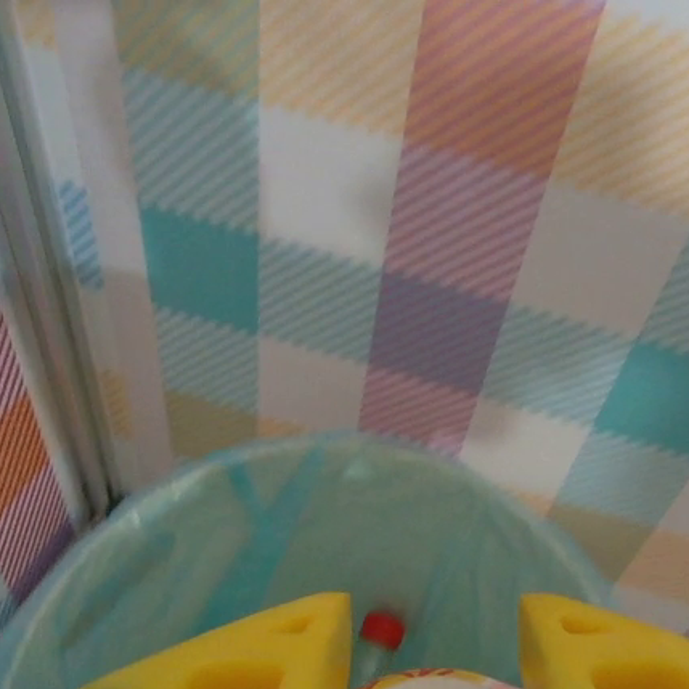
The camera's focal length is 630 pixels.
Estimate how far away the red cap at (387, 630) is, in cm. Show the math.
Physical size ≈ 2.9 cm
Edges: (364, 620), (401, 637)
Size in pixels = √((401 - 364)² + (637 - 620)²) = 41 px
Distance from the camera = focal length · physical size / size in pixels = 630 · 2.9 / 41 = 44.6 cm
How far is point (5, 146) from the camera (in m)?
0.386
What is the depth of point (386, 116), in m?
0.357
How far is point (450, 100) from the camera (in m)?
0.345
